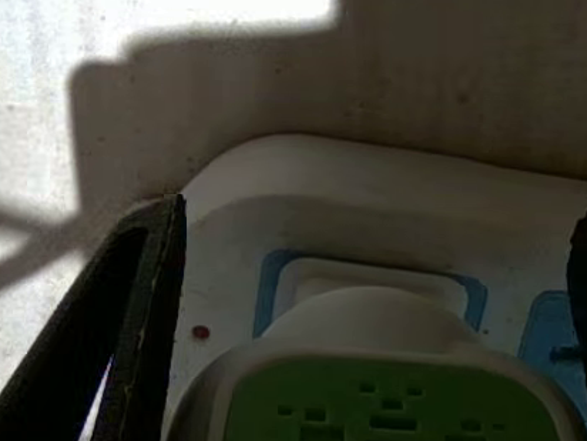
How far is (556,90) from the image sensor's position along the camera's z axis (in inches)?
5.98

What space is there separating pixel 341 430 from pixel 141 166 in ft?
0.291

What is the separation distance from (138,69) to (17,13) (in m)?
0.022

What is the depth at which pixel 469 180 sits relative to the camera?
5.94 inches

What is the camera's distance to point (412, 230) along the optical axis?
145 millimetres

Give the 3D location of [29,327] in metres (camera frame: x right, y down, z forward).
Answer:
(-0.053, 0.022, 0.186)

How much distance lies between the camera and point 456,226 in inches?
5.68

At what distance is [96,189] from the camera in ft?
0.556

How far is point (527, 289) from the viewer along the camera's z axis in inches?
5.76

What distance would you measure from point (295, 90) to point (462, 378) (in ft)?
0.245

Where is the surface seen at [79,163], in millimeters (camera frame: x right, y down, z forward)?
(-39, -10, 167)

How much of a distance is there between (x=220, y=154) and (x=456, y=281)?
0.155ft

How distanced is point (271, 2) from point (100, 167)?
1.73 inches

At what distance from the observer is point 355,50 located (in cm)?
15.3

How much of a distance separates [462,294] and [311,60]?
0.046 meters

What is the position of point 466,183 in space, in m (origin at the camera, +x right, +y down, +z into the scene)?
(0.028, -0.006, 0.150)

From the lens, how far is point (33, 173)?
17.0 centimetres

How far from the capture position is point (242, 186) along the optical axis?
0.489 feet
